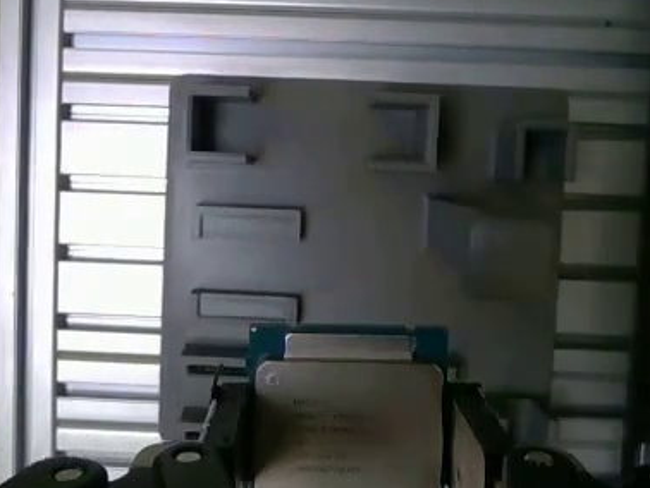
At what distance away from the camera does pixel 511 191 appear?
375 mm

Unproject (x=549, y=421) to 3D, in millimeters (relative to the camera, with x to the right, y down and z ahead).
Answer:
(123, 98, 386)

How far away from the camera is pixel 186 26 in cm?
36.5

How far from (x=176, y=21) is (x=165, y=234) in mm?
118

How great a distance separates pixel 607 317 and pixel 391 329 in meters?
0.269

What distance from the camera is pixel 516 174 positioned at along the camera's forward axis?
335 mm

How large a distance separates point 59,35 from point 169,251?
0.135 metres

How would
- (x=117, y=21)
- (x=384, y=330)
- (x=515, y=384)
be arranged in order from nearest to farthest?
1. (x=384, y=330)
2. (x=117, y=21)
3. (x=515, y=384)

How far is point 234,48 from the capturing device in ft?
1.203

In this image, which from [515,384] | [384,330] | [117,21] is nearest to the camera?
[384,330]

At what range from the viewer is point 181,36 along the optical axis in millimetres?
366

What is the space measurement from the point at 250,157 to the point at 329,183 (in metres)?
0.052

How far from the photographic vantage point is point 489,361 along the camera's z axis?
1.268 ft

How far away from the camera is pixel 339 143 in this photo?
1.210ft

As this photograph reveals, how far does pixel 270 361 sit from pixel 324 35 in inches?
9.99

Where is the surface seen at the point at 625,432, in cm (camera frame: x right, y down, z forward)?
(16.9, 10.6, 39.6)

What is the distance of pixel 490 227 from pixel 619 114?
186mm

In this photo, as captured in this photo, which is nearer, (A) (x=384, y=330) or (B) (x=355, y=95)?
(A) (x=384, y=330)

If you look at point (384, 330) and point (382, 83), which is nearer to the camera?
point (384, 330)

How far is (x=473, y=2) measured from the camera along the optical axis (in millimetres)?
367

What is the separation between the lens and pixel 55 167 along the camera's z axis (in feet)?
1.221

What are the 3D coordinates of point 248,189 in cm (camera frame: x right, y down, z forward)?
(-4.2, -3.0, 37.0)
